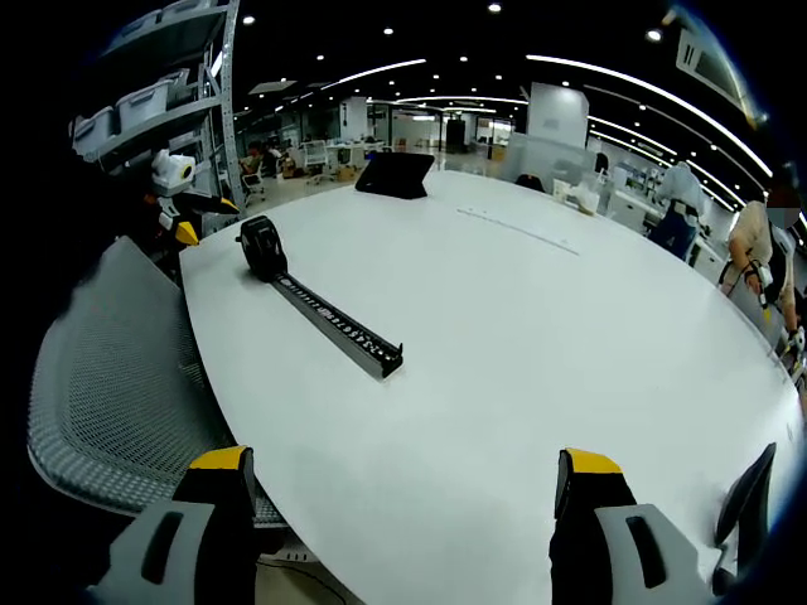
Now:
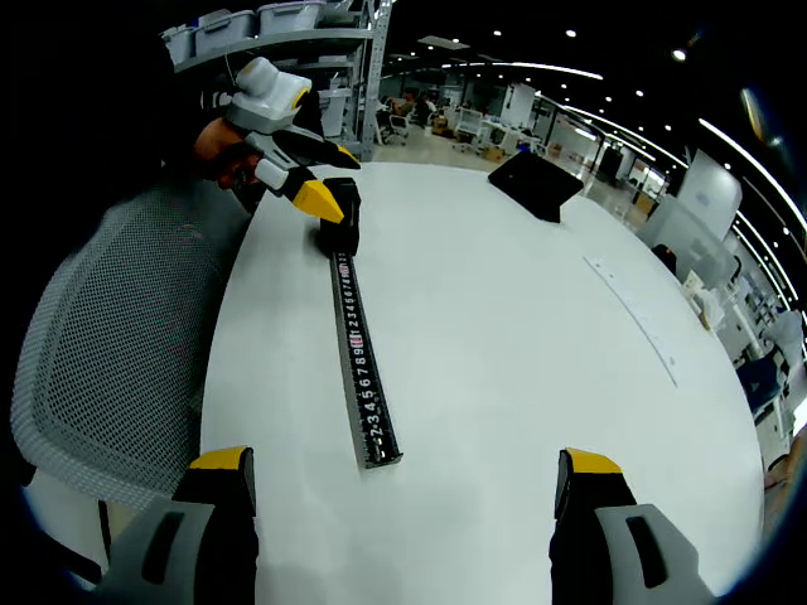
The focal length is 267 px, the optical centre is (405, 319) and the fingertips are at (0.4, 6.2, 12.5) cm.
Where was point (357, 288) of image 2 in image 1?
[306, 289]
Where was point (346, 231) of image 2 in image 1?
[274, 258]
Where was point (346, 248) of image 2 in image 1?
[279, 270]
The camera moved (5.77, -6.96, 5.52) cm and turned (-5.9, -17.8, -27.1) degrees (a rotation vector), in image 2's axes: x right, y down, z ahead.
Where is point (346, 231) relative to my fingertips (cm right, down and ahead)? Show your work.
Match in image 1: (274, 258)
Lens distortion: too large to triangulate
Depth ≈ 29.2 cm
Right of the camera ≈ -6.9 cm
Down from the camera ≈ -10.2 cm
From the fingertips = (right, down, depth) − fingertips = (-6.9, -10.2, 29.2) − (0.4, 6.2, 12.5) = (-7.3, -16.4, 16.7) cm
Is that point where the fingertips would close? no
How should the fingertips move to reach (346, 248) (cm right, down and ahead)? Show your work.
Match in image 1: (279, 270)
Lens distortion: too large to triangulate
Depth ≈ 30.3 cm
Right of the camera ≈ -7.0 cm
Down from the camera ≈ -8.3 cm
From the fingertips = (right, down, depth) − fingertips = (-7.0, -8.3, 30.3) − (0.4, 6.2, 12.5) = (-7.4, -14.5, 17.8) cm
Is that point where the fingertips would close? no
